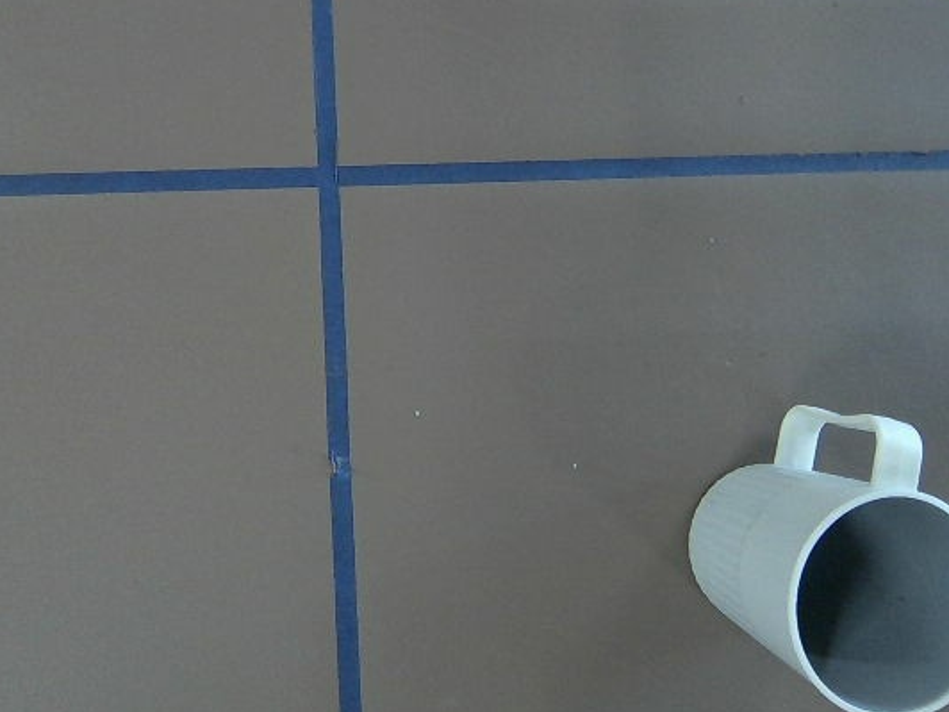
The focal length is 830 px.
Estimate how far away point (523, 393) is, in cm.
39.1
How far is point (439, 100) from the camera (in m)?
0.40
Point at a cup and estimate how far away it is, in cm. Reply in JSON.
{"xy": [853, 577], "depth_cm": 37.2}
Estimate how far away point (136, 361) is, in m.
0.38
